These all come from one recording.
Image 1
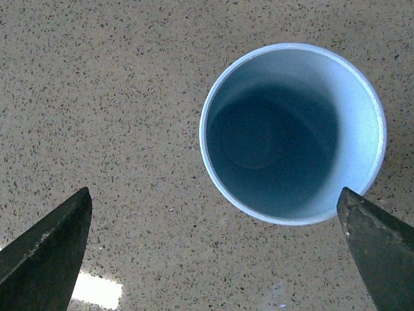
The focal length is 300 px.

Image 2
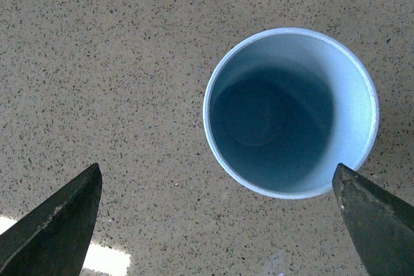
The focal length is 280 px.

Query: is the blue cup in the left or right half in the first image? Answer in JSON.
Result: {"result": "right"}
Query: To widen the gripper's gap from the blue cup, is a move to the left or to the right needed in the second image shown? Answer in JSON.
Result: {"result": "left"}
